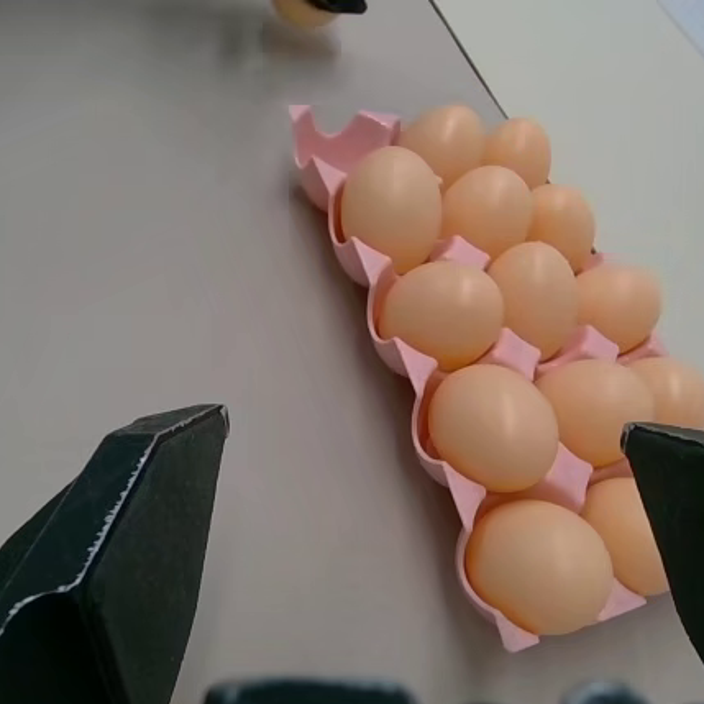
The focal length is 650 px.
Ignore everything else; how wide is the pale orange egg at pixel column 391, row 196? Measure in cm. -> 4.0
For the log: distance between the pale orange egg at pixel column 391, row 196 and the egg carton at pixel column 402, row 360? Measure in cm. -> 6.7
